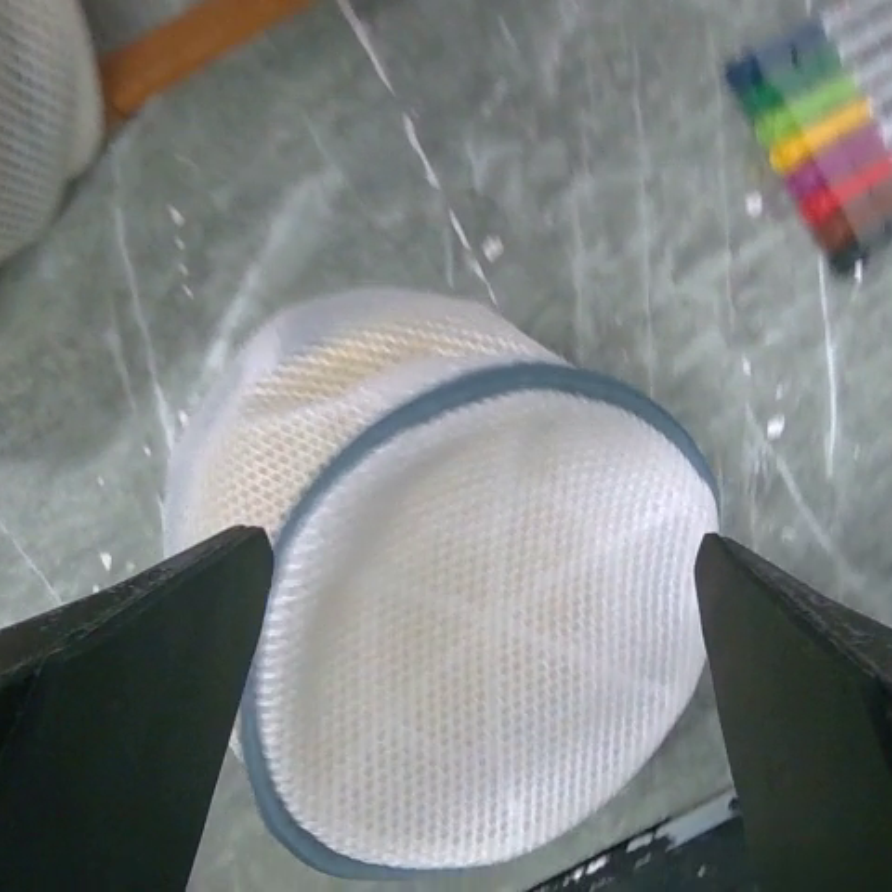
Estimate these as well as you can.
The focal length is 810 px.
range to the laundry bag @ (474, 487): 23.6 cm
